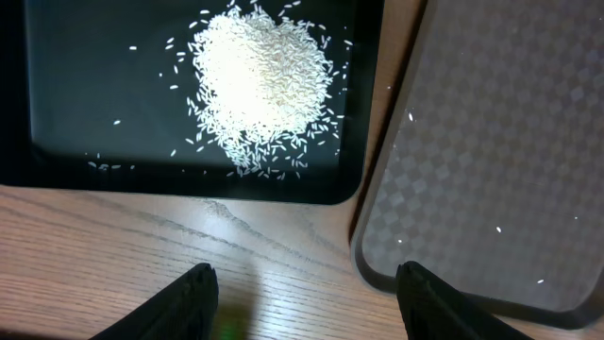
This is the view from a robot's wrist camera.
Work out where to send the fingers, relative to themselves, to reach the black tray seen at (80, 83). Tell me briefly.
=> It's 17.4 cm to the left, 2.9 cm up and 17.1 cm forward.
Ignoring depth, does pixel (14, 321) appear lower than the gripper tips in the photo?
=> Yes.
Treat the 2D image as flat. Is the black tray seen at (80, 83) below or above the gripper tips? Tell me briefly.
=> In the 2D image, the black tray seen at (80, 83) is above the gripper tips.
